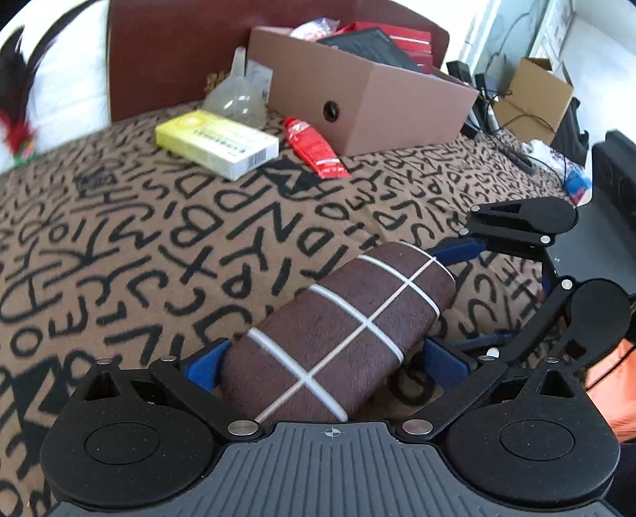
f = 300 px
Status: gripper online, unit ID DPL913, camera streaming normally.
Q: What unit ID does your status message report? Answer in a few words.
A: Unit ID DPL913
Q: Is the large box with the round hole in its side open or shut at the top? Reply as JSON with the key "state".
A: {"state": "open"}
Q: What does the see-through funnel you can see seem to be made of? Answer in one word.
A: Plastic
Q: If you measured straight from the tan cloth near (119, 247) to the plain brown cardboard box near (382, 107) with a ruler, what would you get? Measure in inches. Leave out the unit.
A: 11.6
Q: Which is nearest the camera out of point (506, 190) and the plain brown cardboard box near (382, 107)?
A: plain brown cardboard box near (382, 107)
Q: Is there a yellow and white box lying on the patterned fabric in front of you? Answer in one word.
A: Yes
